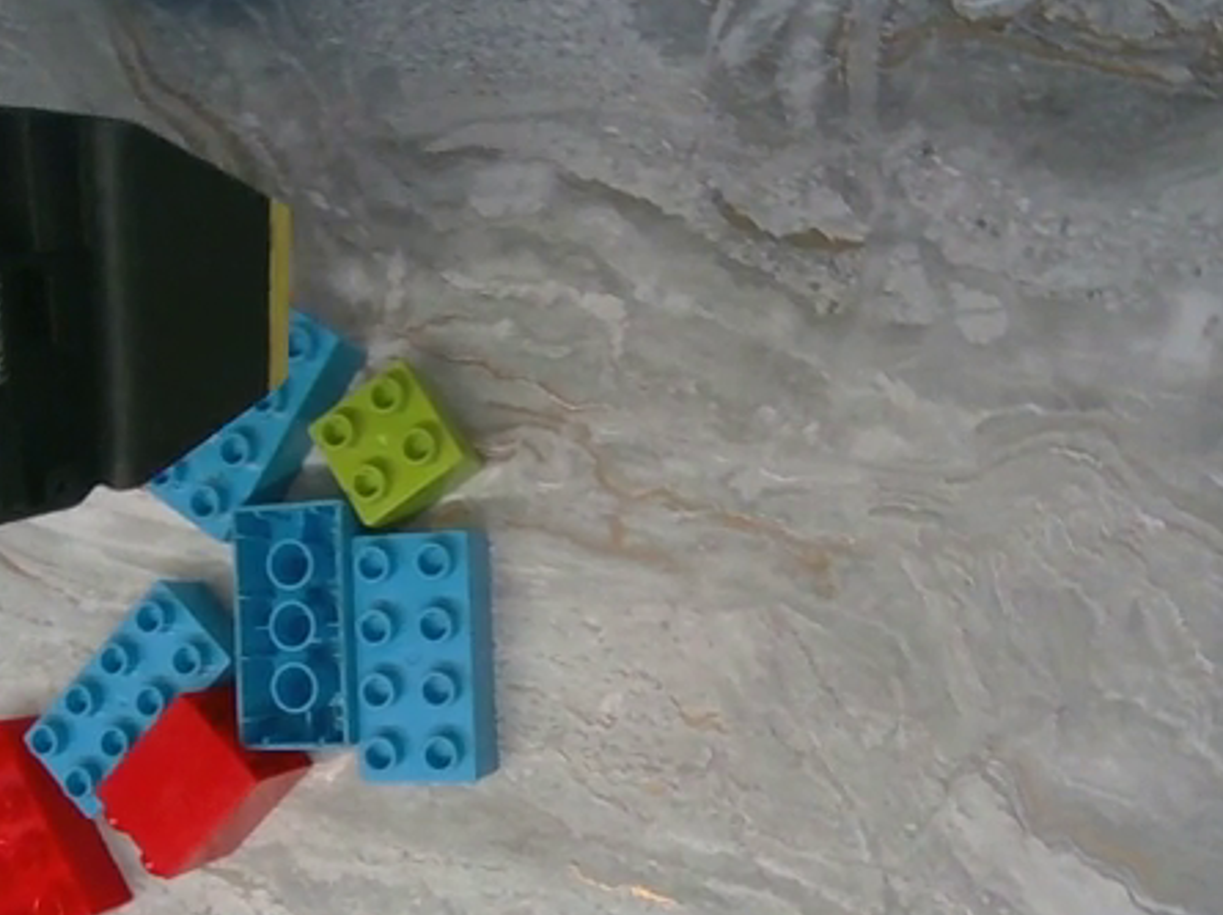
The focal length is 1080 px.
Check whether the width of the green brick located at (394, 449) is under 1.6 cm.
No.
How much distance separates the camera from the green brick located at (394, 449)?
27.5 cm.
